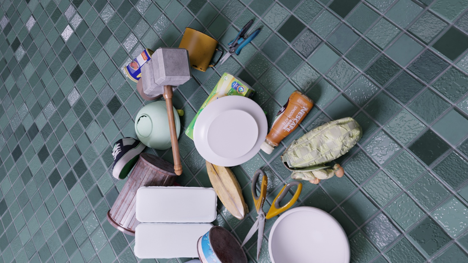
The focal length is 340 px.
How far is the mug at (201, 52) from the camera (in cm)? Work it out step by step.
Opposite edges: (179, 44), (218, 60)
Actual size across the view ~ 12.1 cm
Apparent size = sqrt((218 - 179)**2 + (60 - 44)**2) = 42 px
Distance from the camera = focal length * actual size / apparent size = 340 * 12.1 / 42 = 98.0 cm
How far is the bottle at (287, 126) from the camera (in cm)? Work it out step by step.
Opposite edges: (305, 95), (263, 151)
Actual size across the view ~ 17.1 cm
Apparent size = sqrt((305 - 263)**2 + (151 - 95)**2) = 70 px
Distance from the camera = focal length * actual size / apparent size = 340 * 17.1 / 70 = 83.1 cm
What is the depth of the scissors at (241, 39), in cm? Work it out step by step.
Opposite edges: (253, 19), (220, 64)
Actual size across the view ~ 15.6 cm
Apparent size = sqrt((253 - 220)**2 + (64 - 19)**2) = 56 px
Distance from the camera = focal length * actual size / apparent size = 340 * 15.6 / 56 = 94.7 cm
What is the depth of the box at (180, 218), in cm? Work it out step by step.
Opposite edges: (135, 217), (216, 217)
Actual size across the view ~ 20.8 cm
Apparent size = 216 - 135 = 81 px
Distance from the camera = focal length * actual size / apparent size = 340 * 20.8 / 81 = 87.3 cm
